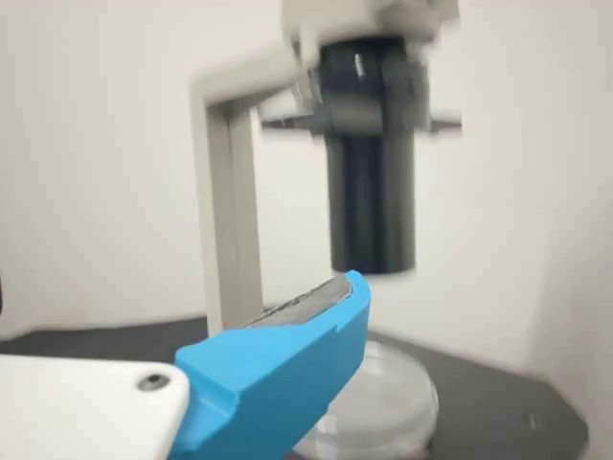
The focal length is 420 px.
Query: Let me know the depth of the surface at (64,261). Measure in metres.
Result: Approx. 0.925 metres.
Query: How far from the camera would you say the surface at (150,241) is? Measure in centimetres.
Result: Approx. 90.4 centimetres.
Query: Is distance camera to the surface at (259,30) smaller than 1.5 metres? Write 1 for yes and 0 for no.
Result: 1
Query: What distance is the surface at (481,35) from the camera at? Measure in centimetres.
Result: Approx. 40.3 centimetres.
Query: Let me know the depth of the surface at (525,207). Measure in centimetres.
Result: Approx. 39.0 centimetres.
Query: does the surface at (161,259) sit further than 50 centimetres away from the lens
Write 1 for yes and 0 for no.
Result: 1
